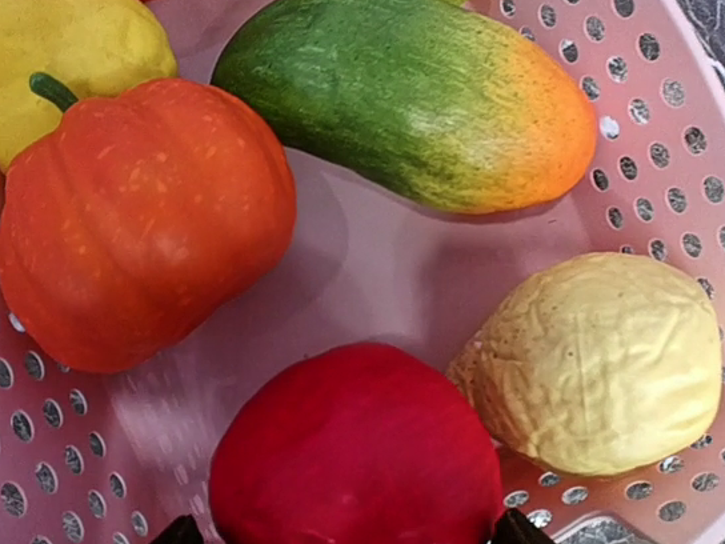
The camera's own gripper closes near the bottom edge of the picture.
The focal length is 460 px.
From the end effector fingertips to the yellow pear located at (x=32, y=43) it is 6 inches.
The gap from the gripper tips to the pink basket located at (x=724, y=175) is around 5 inches.
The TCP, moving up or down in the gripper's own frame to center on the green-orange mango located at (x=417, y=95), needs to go 4 inches up.
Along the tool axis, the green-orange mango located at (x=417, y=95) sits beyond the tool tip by 2 inches.
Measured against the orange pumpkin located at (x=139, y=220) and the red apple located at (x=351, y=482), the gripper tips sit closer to the red apple.
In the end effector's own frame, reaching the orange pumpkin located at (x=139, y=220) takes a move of 2 inches left, 3 inches up and 1 inch forward.
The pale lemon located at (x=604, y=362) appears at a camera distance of 4 inches.
